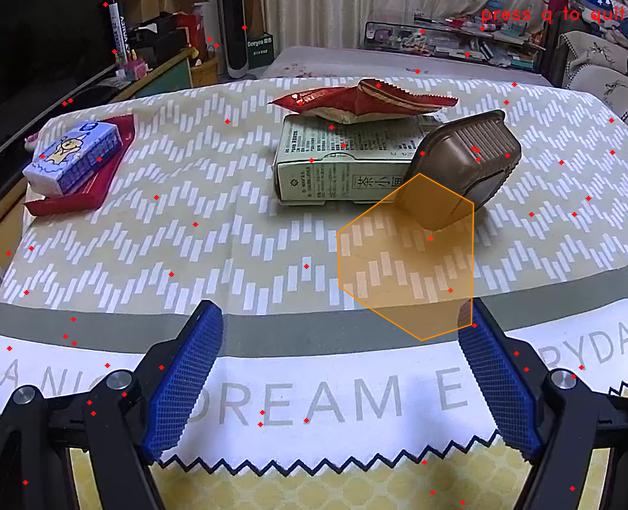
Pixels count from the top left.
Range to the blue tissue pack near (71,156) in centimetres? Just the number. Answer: 21.5
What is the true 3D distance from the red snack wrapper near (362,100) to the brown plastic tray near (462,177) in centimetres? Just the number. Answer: 7.5
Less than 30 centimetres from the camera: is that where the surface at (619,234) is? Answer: Yes
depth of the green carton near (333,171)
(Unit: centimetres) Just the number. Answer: 19.3
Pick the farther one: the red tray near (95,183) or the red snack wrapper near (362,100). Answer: red tray
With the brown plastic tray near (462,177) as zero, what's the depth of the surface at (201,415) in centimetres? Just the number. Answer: -2.1
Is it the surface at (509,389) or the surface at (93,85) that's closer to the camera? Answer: surface at (509,389)
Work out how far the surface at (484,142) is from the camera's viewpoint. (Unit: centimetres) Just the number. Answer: 15.8
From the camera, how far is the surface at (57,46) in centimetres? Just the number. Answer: 105.1
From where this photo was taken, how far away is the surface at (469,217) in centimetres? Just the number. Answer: 20.5
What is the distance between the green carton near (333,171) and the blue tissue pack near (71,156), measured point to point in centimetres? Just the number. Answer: 19.2
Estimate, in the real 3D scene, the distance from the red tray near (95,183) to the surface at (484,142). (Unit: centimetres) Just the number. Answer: 26.2
